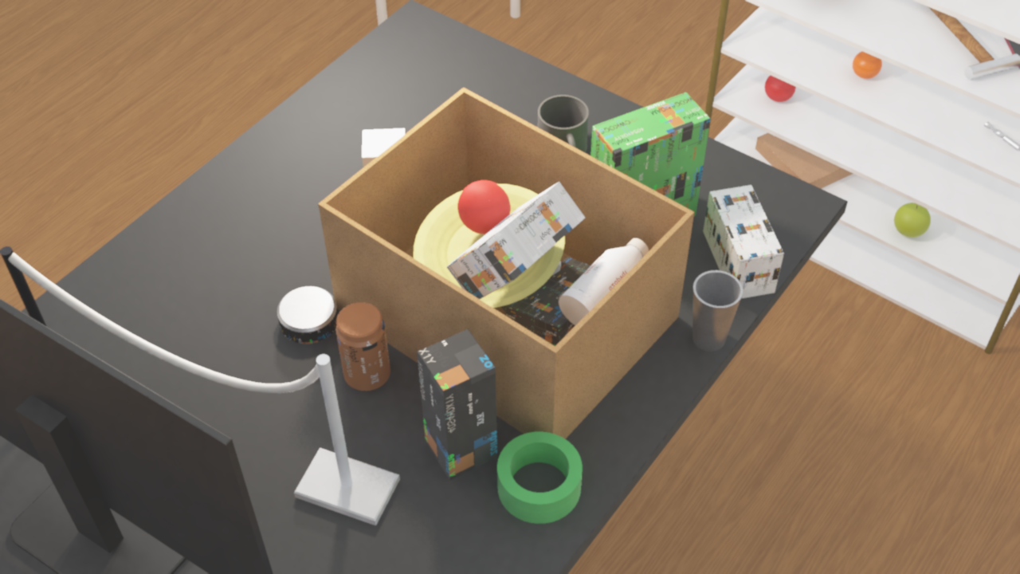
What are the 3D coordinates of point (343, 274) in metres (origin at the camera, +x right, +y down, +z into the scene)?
(-0.232, -0.017, 1.793)

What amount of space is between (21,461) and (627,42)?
7.621 ft

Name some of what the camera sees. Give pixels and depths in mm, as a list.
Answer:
- can (307, 315): 1826 mm
- cup (714, 308): 1738 mm

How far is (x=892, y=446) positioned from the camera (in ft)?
8.958

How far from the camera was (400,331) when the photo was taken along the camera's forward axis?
1.787 m

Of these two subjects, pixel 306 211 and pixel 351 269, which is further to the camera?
pixel 306 211

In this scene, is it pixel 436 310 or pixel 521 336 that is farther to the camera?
pixel 436 310

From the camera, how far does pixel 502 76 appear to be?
7.262 ft

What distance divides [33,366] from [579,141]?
0.971m

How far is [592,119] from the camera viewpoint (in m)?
2.141

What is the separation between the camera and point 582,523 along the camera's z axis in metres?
1.646

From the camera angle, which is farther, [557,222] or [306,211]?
[306,211]

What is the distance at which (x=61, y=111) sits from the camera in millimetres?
3433

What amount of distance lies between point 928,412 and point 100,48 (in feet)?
7.893

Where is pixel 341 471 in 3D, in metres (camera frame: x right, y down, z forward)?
(-0.215, 0.235, 1.635)

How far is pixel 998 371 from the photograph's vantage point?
9.373 ft

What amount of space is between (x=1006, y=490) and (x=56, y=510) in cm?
190.7

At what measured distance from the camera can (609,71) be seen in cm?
352.6
